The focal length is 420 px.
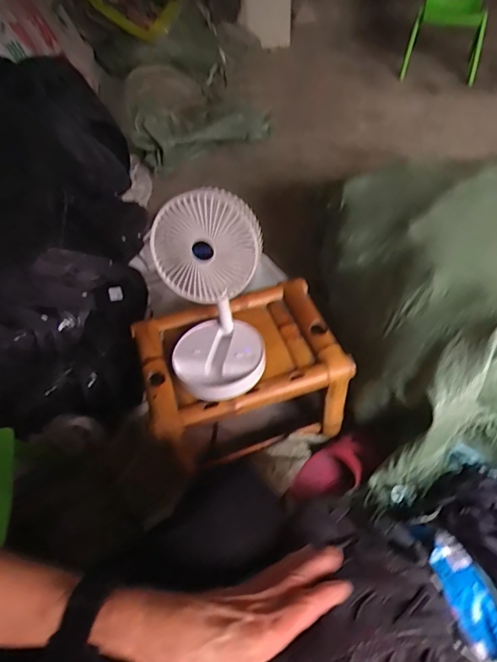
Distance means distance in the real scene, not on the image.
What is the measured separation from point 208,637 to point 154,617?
0.037m

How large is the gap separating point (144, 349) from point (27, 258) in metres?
0.262

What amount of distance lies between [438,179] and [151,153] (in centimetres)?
126.4

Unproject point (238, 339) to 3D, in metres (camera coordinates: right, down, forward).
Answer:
(-0.018, 0.016, 0.778)

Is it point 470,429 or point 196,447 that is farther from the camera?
point 196,447

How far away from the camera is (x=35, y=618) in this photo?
0.897 ft

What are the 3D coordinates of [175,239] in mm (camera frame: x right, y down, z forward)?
(-109, -137, 632)

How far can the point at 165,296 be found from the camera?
1.232 m

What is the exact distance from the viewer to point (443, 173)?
93.1 centimetres

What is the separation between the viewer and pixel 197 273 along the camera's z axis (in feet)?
2.108

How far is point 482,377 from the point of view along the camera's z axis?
63.4cm

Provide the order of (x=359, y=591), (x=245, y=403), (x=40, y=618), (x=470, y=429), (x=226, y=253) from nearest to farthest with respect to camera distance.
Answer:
(x=40, y=618)
(x=359, y=591)
(x=226, y=253)
(x=245, y=403)
(x=470, y=429)

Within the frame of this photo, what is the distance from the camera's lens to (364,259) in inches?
36.03

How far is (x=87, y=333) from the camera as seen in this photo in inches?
35.22

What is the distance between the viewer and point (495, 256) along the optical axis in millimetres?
735

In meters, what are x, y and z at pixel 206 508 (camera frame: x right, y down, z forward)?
(-0.037, 0.157, 0.376)

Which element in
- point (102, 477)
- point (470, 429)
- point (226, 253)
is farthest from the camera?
point (102, 477)

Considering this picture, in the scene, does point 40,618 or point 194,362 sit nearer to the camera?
point 40,618

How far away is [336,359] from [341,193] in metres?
0.498

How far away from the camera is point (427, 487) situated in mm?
762

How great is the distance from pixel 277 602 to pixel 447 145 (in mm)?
2065

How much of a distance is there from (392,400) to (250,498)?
440 mm
